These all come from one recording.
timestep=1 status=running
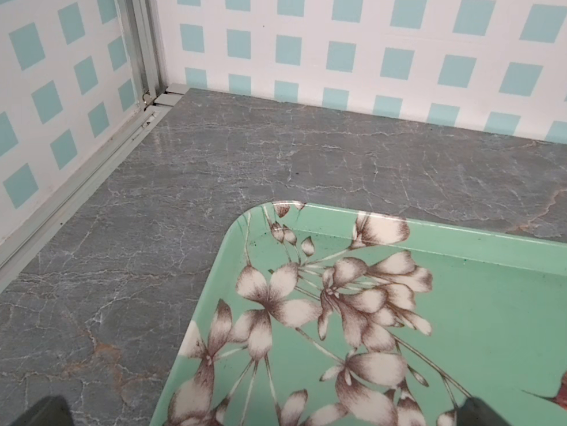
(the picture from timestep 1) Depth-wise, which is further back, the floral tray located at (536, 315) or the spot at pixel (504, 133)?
The spot at pixel (504, 133) sits farther back.
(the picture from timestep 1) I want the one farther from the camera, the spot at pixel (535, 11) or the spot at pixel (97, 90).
The spot at pixel (97, 90) lies farther out.
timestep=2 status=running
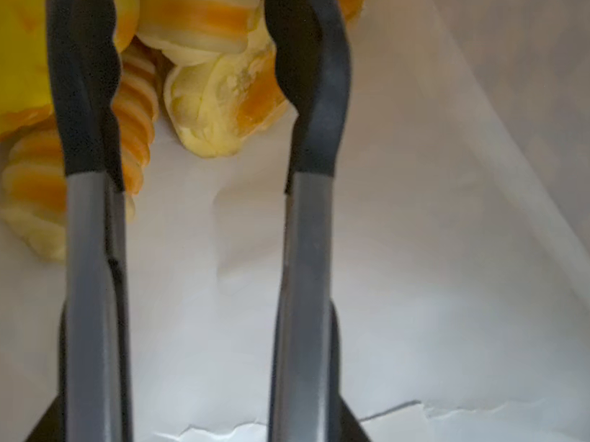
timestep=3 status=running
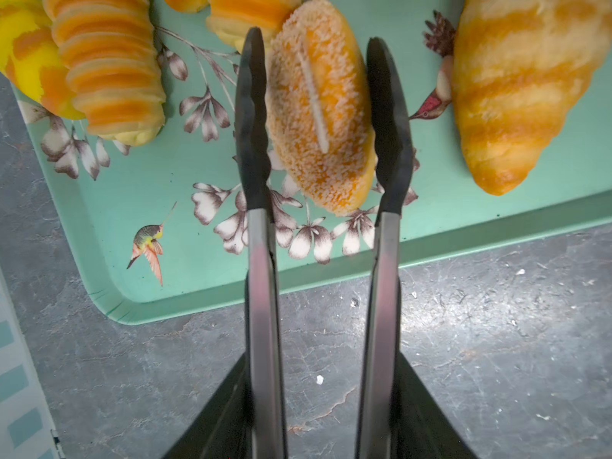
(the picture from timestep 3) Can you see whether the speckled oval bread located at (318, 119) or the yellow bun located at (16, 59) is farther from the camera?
The yellow bun is farther.
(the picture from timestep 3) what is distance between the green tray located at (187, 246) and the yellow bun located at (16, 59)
Somewhere around 6.7 inches.
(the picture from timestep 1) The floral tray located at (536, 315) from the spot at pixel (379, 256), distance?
I'd say 3.7 inches.
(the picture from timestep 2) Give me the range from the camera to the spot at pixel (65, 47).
I'd estimate 3.0 inches.
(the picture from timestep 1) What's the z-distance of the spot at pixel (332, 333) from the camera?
9.0 inches or so.
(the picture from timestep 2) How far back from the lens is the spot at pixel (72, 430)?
Roughly 2.7 inches.
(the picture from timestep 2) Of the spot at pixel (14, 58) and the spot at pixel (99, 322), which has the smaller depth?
The spot at pixel (99, 322).
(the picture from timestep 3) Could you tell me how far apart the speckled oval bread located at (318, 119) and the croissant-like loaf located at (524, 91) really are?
I get 4.0 inches.
